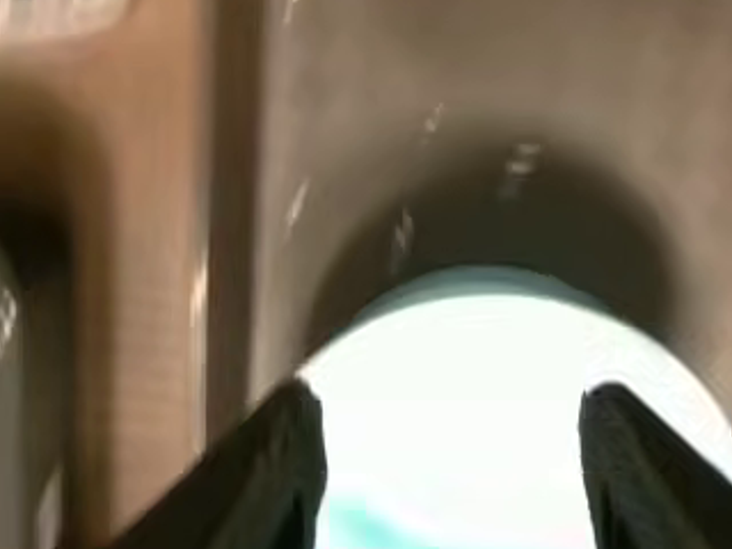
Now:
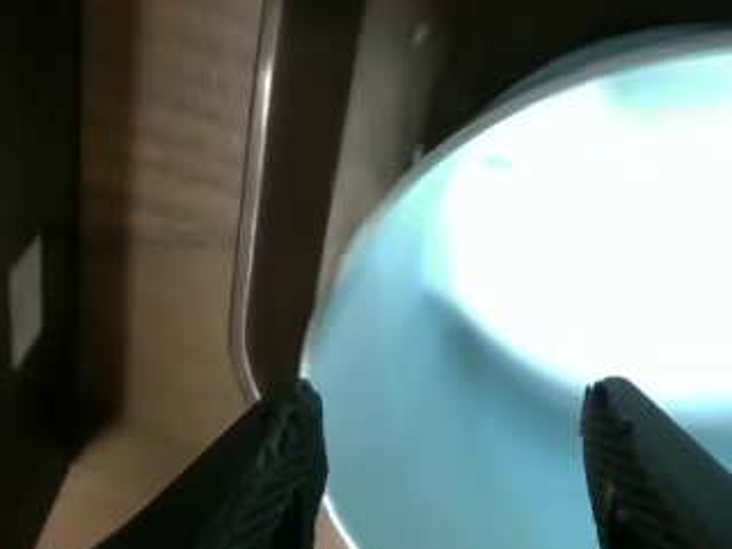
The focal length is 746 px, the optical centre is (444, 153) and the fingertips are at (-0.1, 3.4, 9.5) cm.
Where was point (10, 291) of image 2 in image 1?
[39, 514]
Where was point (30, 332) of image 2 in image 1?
[51, 542]
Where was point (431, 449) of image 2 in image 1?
out of view
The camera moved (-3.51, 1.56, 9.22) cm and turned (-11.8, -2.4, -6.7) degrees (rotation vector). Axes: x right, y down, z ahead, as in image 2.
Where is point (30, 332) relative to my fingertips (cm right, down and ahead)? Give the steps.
Match in image 1: (51, 542)
Lens distortion: too large to triangulate
Depth by eye ≈ 14.2 cm
Right of the camera = (x - centre x) * depth / focal length = (30 - 444) * 14.2 / 746 = -7.9 cm
Down from the camera = (y - centre y) * depth / focal length = (332 - 153) * 14.2 / 746 = 3.4 cm
Offset = (right, down, depth) - fingertips = (-7.9, 3.4, 14.2) - (-0.1, 3.4, 9.5) = (-7.8, 0.0, 4.7) cm
Between the fingers? no
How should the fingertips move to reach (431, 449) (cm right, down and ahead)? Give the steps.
Match in image 1: out of view, so can't triangulate
Depth by eye ≈ 13.9 cm
Right of the camera = (x - centre x) * depth / focal length = (431 - 444) * 13.9 / 746 = -0.2 cm
Down from the camera = (y - centre y) * depth / focal length = (449 - 153) * 13.9 / 746 = 5.5 cm
Offset = (right, down, depth) - fingertips = (-0.2, 5.5, 13.9) - (-0.1, 3.4, 9.5) = (-0.1, 2.1, 4.4) cm
Between the fingers? no
